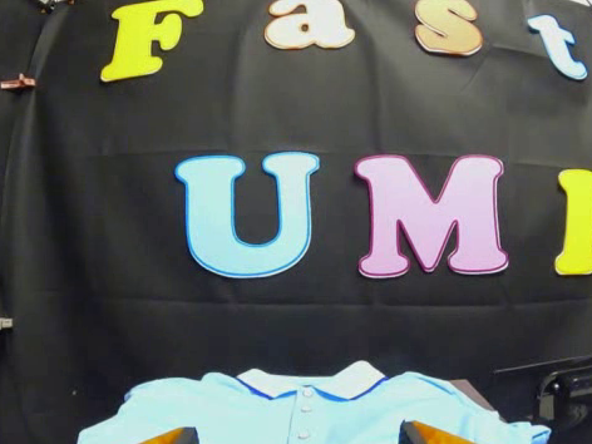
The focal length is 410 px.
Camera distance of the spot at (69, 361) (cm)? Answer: 86.4 cm from the camera.
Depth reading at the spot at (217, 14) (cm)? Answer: 96.1 cm or so.
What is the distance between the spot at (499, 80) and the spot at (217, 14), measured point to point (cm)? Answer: Close to 77.2 cm.
